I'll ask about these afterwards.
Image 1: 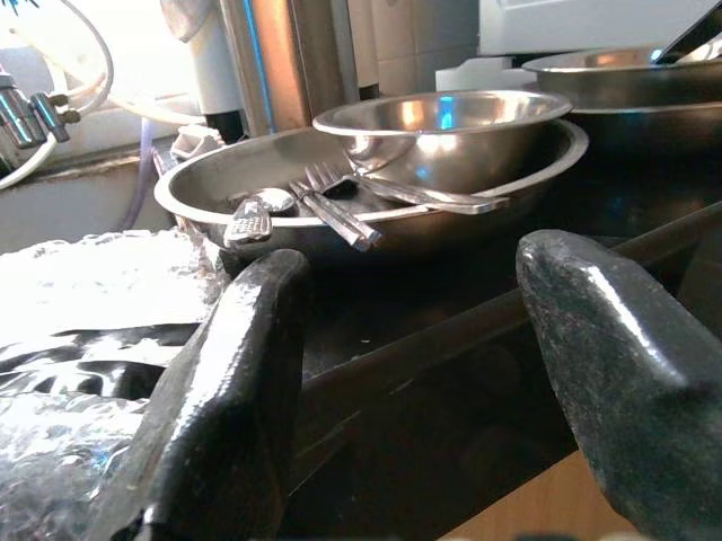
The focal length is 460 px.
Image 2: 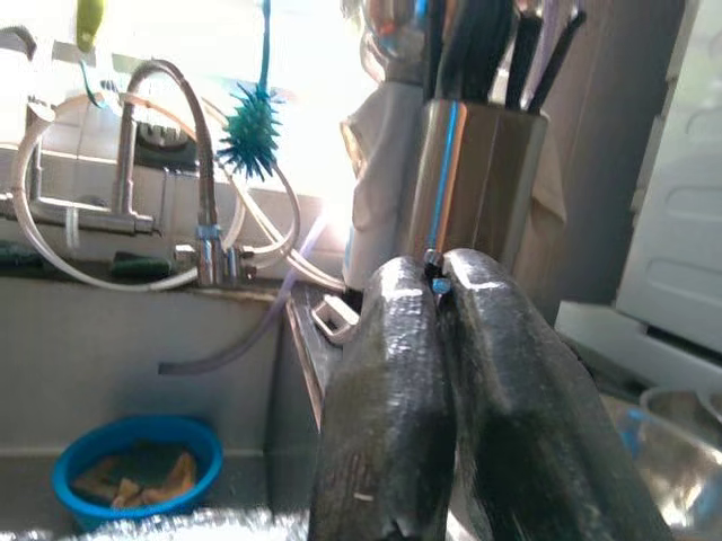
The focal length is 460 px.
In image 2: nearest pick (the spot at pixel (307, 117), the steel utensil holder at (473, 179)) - The steel utensil holder at (473, 179)
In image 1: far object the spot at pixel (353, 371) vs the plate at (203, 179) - The plate at (203, 179)
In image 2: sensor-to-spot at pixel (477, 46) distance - 15.0 inches
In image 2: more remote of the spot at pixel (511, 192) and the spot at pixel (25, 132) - The spot at pixel (25, 132)
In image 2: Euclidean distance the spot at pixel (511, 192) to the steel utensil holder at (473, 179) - 1.4 inches
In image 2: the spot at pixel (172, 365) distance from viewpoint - 21.3 inches
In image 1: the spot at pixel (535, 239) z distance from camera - 3.5 inches
